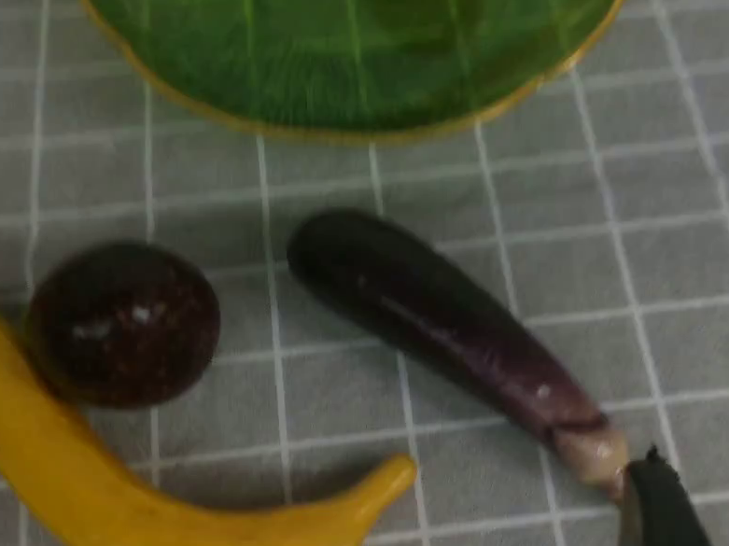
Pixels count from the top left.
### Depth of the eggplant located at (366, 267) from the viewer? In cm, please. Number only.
30.7

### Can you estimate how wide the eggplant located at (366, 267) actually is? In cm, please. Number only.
3.3

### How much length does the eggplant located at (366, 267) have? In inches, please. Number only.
5.6

